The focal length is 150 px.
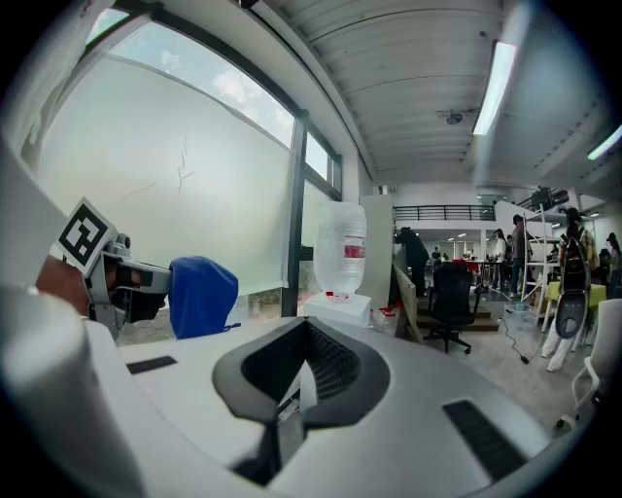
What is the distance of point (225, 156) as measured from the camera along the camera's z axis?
76.7cm

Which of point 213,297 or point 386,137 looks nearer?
point 213,297

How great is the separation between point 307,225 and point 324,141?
3.878 ft

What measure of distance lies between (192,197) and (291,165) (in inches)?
35.10

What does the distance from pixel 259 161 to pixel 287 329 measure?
1177 mm

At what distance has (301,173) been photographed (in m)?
1.215

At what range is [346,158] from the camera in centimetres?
196.8

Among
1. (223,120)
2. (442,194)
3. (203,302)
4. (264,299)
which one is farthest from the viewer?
(442,194)

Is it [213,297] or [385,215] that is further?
[385,215]

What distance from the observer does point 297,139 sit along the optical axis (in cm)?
123.9

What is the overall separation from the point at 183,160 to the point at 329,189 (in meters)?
1.515

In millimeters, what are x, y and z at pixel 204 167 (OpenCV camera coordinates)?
(-596, -449, 674)

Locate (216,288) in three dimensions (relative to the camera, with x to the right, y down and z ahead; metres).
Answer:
(-0.131, 0.059, 0.183)

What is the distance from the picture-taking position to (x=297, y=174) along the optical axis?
1201 mm

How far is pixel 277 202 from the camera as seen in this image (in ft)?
3.794

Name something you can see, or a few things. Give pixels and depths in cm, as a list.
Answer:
- cloth (202, 295): 16.8 cm

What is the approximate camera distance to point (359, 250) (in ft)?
2.127

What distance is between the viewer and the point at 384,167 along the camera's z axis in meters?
2.620
